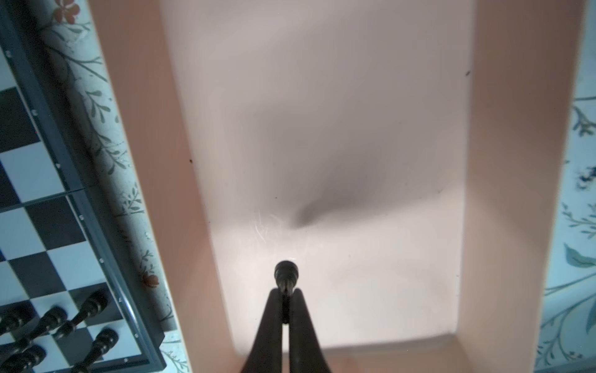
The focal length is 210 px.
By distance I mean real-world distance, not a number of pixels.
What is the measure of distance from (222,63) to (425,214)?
15.2 centimetres

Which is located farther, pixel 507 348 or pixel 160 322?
pixel 160 322

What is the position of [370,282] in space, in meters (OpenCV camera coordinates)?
(0.058, 0.066, 0.146)

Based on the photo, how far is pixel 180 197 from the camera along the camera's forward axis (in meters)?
0.119

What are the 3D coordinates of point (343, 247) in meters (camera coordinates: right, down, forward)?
(0.037, 0.042, 0.140)

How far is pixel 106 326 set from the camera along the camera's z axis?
139 millimetres

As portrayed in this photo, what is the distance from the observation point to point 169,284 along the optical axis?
4.17 inches

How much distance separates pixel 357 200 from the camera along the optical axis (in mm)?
133

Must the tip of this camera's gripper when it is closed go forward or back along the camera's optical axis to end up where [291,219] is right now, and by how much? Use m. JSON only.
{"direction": "forward", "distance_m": 0.043}

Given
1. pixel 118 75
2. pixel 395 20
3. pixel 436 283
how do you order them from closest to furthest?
pixel 118 75
pixel 395 20
pixel 436 283

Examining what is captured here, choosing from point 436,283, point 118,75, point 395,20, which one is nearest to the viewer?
point 118,75

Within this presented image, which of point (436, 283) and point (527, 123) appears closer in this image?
point (527, 123)

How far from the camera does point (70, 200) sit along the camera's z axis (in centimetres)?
11.9

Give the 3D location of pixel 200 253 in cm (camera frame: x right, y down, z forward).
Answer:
(-5.5, 4.2, 13.1)

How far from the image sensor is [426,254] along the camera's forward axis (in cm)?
14.1

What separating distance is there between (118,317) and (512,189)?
9.49 inches

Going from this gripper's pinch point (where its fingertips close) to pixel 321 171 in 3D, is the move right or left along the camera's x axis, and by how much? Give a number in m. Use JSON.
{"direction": "right", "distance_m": 0.022}

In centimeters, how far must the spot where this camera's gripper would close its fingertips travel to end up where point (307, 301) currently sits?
6.7

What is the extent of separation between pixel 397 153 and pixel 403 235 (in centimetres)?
5.2

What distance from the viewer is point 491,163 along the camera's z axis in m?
0.115

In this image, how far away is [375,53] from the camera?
0.116 meters

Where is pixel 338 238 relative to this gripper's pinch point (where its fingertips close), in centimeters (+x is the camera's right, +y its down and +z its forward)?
(3.5, -1.5, 4.5)

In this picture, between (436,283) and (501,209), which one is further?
(436,283)

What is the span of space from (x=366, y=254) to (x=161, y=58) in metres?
0.165

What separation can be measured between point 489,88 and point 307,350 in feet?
0.482

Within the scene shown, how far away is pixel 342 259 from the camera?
0.142 m

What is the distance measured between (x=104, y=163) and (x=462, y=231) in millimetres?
237
